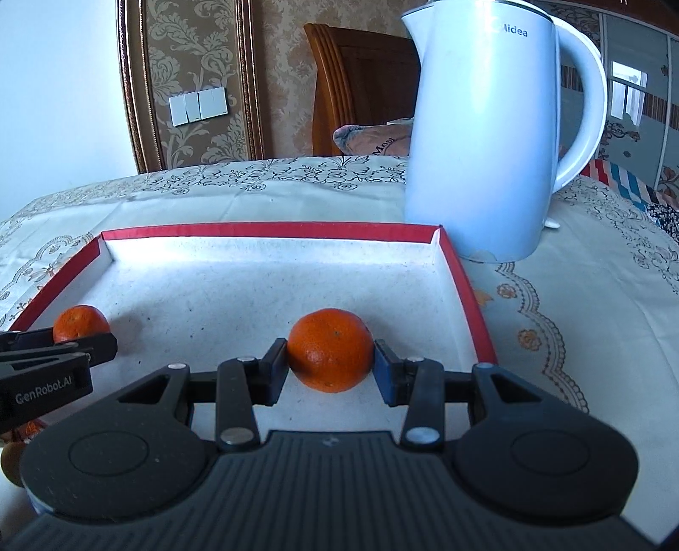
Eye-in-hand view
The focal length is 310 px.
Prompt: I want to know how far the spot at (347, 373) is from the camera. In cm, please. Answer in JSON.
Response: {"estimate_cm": 12.4}

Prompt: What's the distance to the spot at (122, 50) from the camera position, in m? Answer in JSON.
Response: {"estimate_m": 0.555}

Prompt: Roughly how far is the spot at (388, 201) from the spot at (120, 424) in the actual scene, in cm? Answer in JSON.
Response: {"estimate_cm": 34.6}

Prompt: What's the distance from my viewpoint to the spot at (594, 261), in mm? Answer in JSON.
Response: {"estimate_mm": 244}

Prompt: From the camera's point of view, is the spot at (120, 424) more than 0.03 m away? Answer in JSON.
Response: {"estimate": true}

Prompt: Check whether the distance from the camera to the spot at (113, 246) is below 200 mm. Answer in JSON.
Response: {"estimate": false}

